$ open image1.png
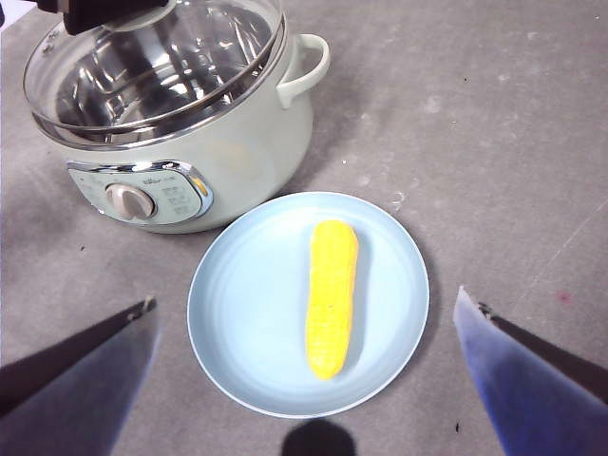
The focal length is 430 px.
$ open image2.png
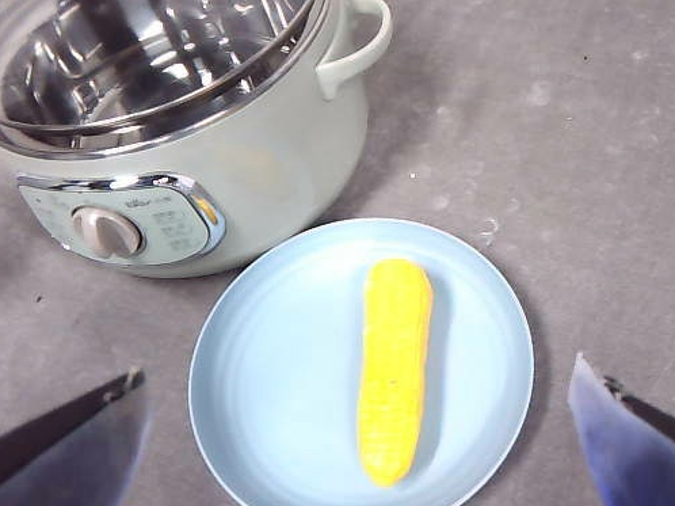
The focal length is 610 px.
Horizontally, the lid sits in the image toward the left.
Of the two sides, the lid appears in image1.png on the left.
